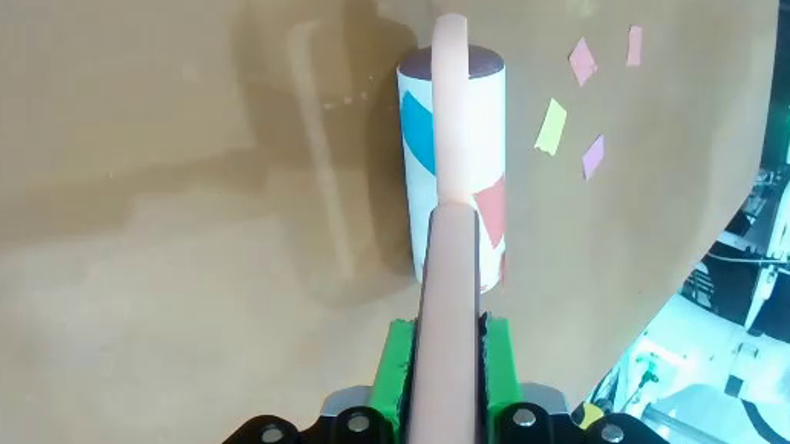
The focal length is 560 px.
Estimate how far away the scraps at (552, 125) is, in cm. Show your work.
True size ~ 2.9 cm
Edges: (544, 151), (559, 105)
Size in the image = sqrt((559 - 544)**2 + (151 - 105)**2) = 48 px
Depth = focal length * true size / size in the image = 560 * 2.9 / 48 = 33.8 cm
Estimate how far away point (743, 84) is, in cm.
61.9
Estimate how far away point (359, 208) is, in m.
0.234
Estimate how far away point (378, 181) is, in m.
0.237
